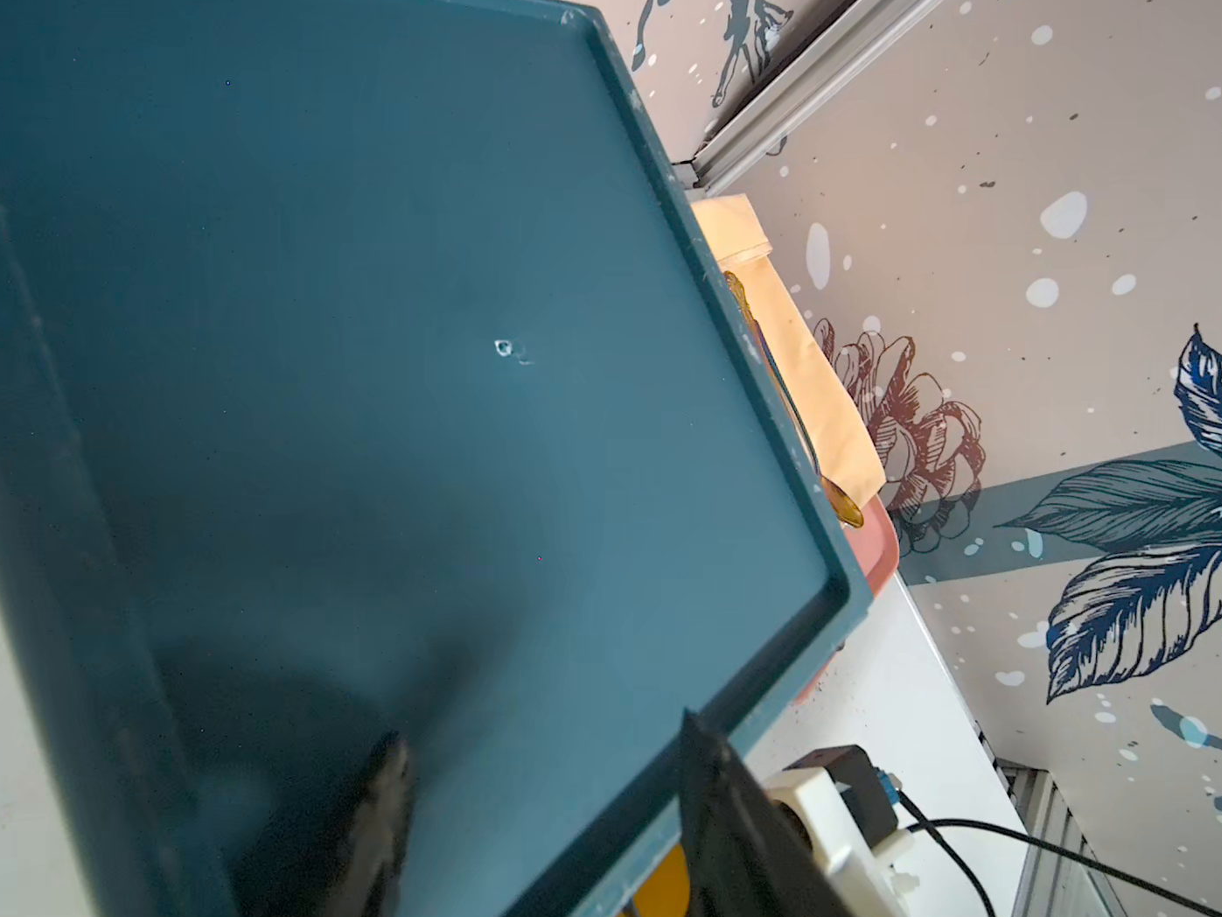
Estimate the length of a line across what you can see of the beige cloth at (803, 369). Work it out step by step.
Physical size ≈ 32.1 cm
Edge pixels: (719, 197), (868, 502)
Apparent size = √((868 − 719)² + (502 − 197)²) = 339 px
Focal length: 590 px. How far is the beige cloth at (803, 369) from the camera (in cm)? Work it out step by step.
Depth = focal length × physical size ÷ apparent size = 590 × 32.1 ÷ 339 = 55.9 cm
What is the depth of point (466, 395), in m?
0.126
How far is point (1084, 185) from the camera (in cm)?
47.9
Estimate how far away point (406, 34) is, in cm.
14.9
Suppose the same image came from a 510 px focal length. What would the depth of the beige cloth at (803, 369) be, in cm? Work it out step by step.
Depth = focal length × physical size ÷ apparent size = 510 × 32.1 ÷ 339 = 48.3 cm
